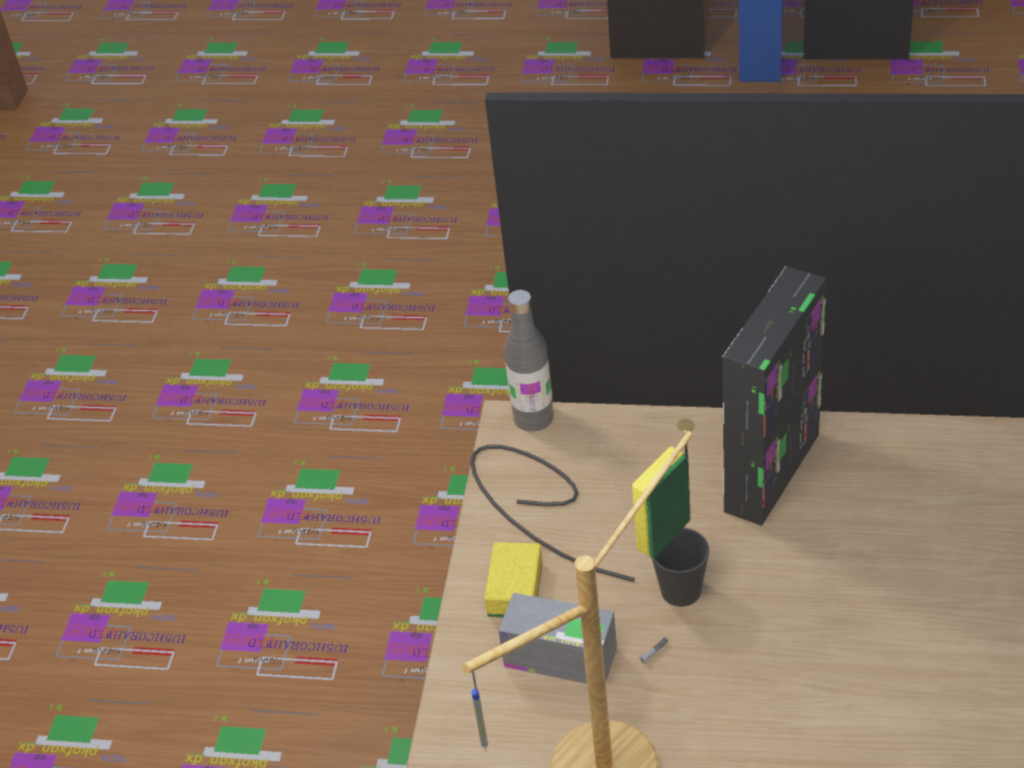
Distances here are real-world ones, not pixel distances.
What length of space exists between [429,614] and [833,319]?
950 mm

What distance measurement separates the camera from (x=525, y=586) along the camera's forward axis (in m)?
2.19

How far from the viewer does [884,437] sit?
2.38 metres

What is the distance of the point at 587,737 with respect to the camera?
2.05 metres

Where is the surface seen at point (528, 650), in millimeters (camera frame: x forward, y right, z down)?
(2109, 20, 331)

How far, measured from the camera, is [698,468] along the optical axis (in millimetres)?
2366

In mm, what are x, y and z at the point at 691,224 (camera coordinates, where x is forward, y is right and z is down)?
(2597, 274, -244)

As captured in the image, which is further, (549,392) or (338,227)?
(338,227)

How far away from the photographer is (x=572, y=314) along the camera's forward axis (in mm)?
2762

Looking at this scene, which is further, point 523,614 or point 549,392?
point 549,392

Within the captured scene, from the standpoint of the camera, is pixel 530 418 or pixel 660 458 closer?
pixel 660 458

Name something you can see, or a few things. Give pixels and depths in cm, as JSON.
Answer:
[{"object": "sponge", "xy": [512, 575], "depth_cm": 220.8}]

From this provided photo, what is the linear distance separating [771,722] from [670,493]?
38.7 cm

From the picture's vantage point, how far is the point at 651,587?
7.291 ft

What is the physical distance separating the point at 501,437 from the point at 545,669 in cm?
42.7

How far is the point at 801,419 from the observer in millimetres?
2287

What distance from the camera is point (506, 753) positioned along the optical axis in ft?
6.76

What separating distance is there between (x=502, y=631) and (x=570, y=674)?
10.4 centimetres
